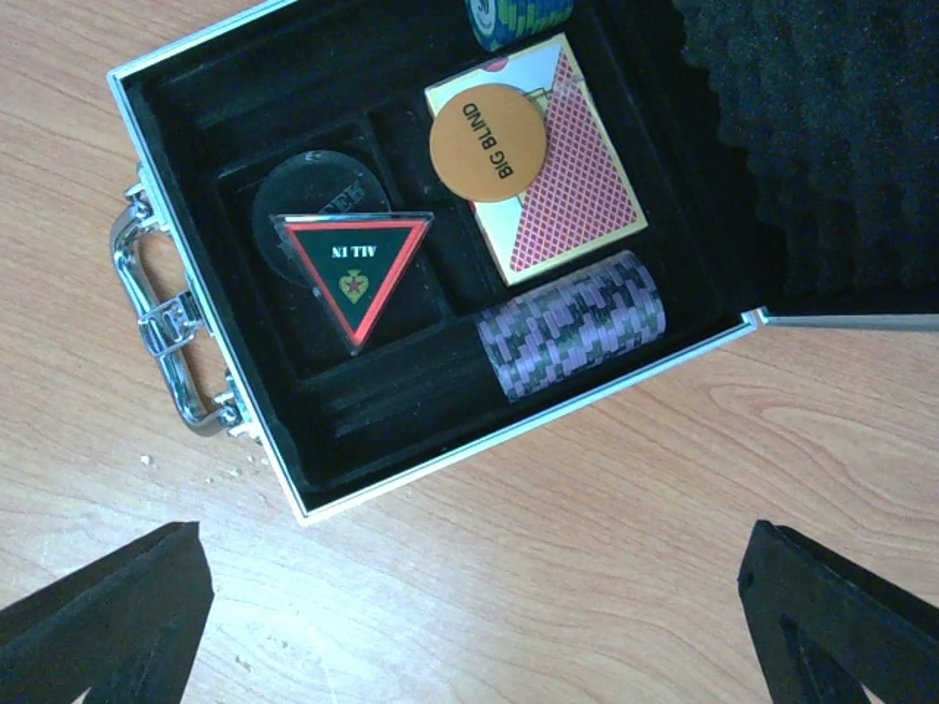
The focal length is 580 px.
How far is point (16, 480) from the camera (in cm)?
26.5
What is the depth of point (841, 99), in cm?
14.7
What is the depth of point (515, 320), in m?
0.226
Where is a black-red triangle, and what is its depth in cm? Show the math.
Location: (357, 257)
Endpoints: (354, 215), (357, 349)
Size in the image = √((357 - 354)² + (349 - 215)²) = 134 px
Physical size ≈ 5.7 cm
Depth = focal length · physical size / size in the image = 580 · 5.7 / 134 = 24.7 cm
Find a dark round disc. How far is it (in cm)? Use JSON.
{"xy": [317, 182], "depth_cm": 25.4}
